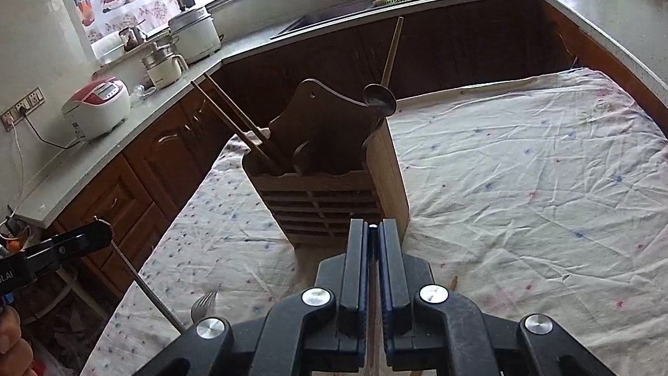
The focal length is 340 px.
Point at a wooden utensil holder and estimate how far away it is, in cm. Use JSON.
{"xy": [312, 209], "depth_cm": 35.7}
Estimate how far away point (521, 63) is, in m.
1.262
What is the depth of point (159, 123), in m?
1.170
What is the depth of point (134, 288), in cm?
40.9
